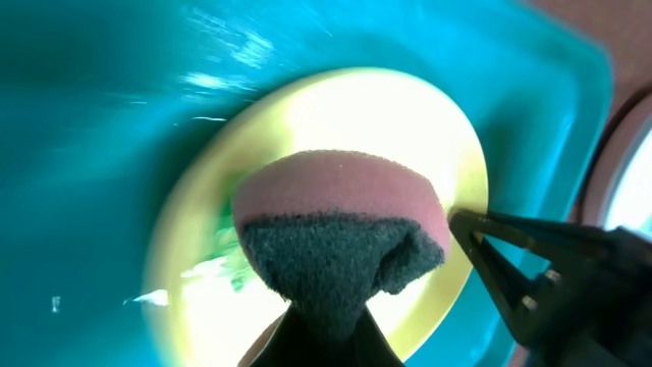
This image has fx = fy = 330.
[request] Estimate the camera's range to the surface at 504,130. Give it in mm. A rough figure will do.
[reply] Around 217 millimeters
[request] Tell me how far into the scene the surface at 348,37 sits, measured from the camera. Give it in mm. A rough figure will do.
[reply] Around 149 millimeters
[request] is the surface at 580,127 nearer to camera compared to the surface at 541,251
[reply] No
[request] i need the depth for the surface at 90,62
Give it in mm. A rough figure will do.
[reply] Around 110 millimeters
